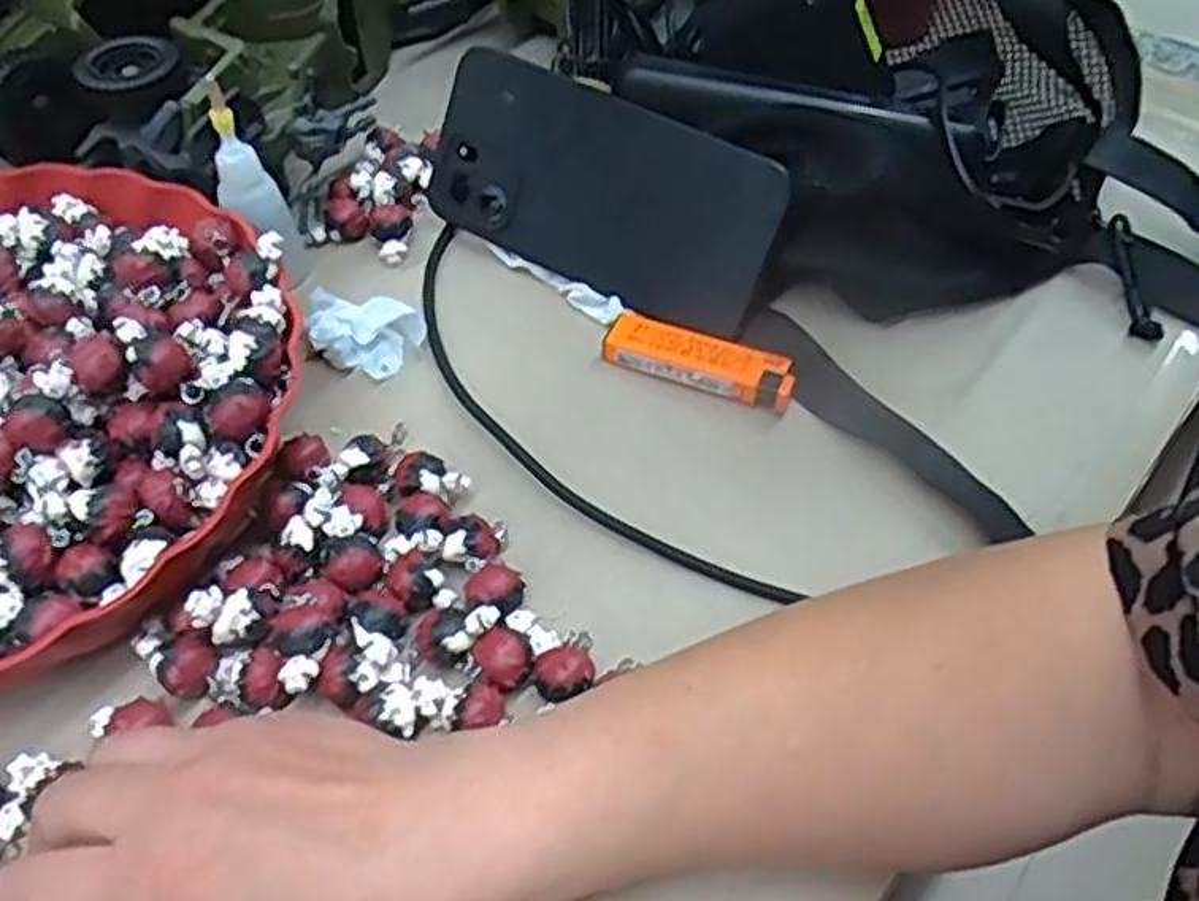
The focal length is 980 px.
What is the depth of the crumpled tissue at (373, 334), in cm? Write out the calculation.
Edges: (307, 333), (425, 333)
Real size across the line of sight ≈ 5.1 cm
Size in pixels = 425 - 307 = 118 px
Distance from the camera = focal length × real size / size in pixels = 980 × 5.1 / 118 = 42.4 cm
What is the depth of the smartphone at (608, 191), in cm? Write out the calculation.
Edges: (442, 129), (767, 260)
Real size across the line of sight ≈ 15.3 cm
Size in pixels = √((767 - 442)² + (260 - 129)²) = 350 px
Distance from the camera = focal length × real size / size in pixels = 980 × 15.3 / 350 = 42.8 cm
